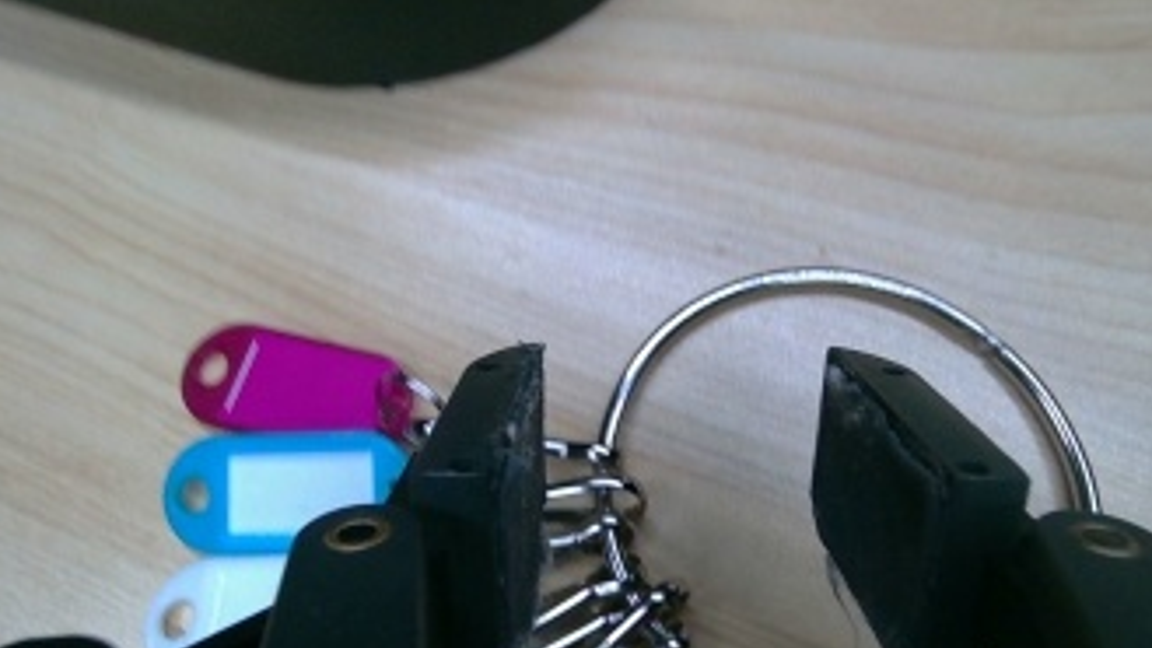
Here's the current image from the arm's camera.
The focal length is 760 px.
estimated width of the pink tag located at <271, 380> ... 1.8 cm
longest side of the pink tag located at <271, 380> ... 4.5 cm
